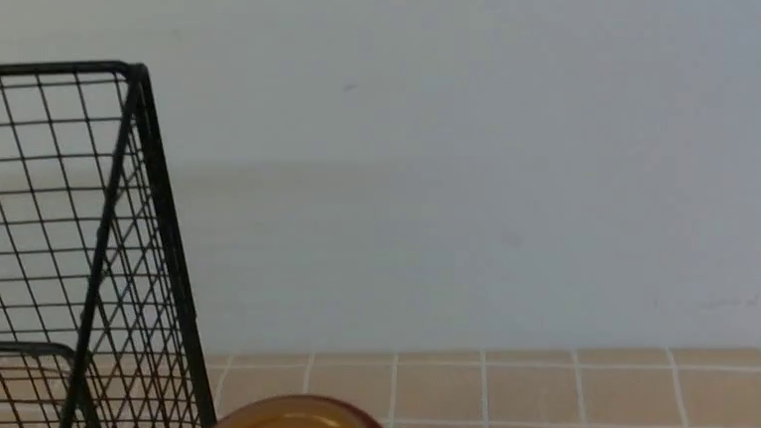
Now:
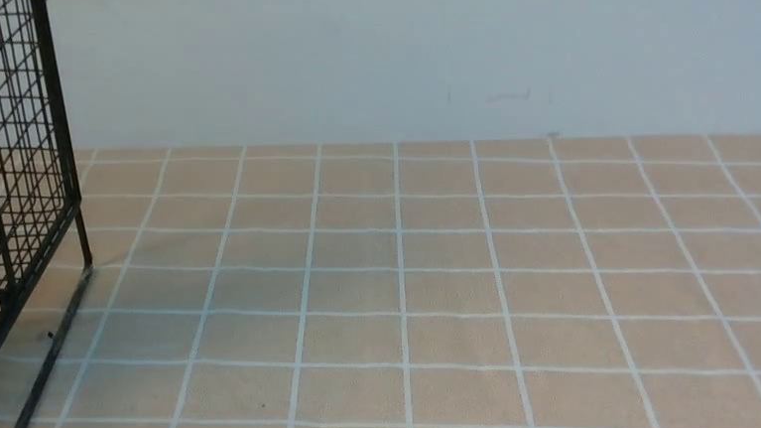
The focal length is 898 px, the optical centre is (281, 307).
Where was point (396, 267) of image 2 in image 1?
out of view
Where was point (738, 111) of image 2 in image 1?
out of view
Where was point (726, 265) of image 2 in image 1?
out of view
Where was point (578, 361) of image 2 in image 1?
out of view
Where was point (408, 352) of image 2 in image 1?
out of view
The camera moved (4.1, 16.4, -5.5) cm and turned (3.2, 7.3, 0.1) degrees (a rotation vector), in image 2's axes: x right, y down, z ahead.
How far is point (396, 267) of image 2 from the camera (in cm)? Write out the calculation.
In image 1: out of view, so can't triangulate
Depth ≈ 49.0 cm
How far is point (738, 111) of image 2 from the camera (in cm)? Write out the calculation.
In image 1: out of view, so can't triangulate
Depth ≈ 59.5 cm
